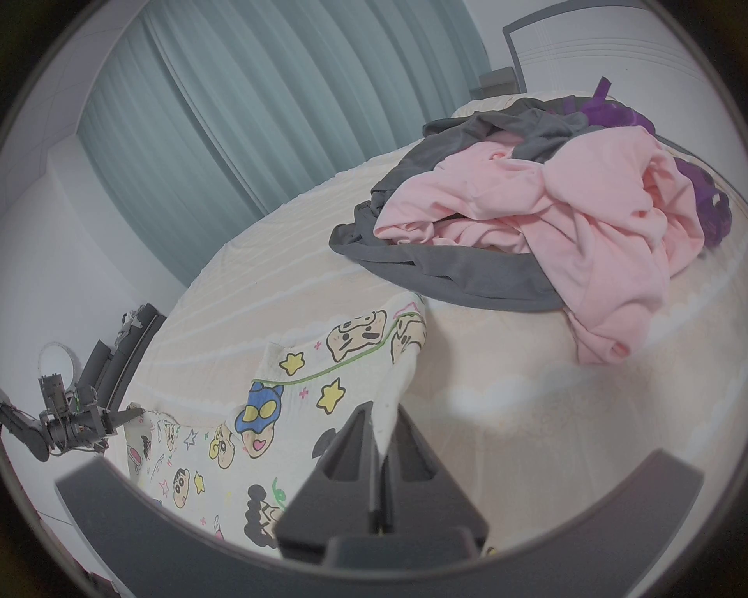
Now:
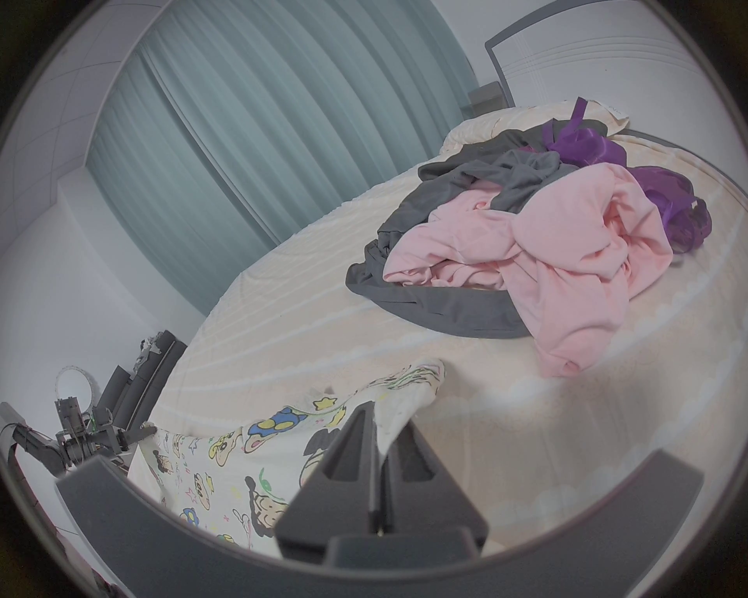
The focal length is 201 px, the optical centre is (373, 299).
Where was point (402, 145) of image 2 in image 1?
[404, 120]
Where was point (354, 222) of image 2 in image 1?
[347, 189]
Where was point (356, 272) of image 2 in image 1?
[342, 233]
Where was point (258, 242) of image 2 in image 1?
[247, 213]
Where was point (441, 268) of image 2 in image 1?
[446, 226]
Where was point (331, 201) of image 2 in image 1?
[325, 172]
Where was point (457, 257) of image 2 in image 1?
[469, 211]
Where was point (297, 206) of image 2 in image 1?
[289, 178]
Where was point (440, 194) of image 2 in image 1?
[448, 146]
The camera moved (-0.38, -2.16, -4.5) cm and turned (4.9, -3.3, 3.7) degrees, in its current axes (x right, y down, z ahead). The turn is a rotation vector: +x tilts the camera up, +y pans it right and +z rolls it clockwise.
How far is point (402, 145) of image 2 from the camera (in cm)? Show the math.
In image 1: (404, 120)
Lens distortion: too large to triangulate
Depth by eye ≈ 104.0 cm
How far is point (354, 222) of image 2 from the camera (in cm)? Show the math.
In image 1: (347, 189)
Lens distortion: too large to triangulate
Depth by eye ≈ 60.8 cm
